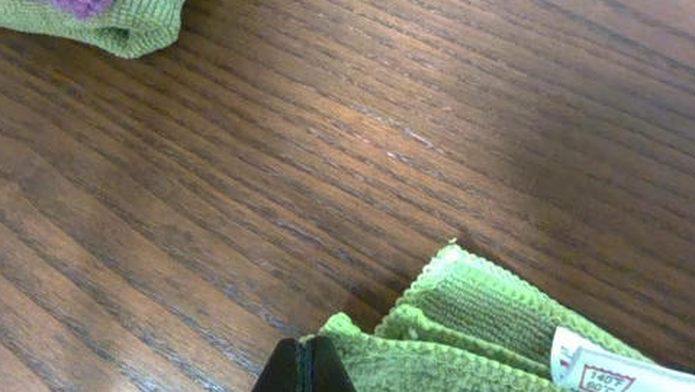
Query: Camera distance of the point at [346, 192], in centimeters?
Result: Roughly 13.3 cm
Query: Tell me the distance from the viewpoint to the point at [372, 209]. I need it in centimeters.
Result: Roughly 13.2 cm
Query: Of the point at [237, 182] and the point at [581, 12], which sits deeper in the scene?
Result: The point at [581, 12]
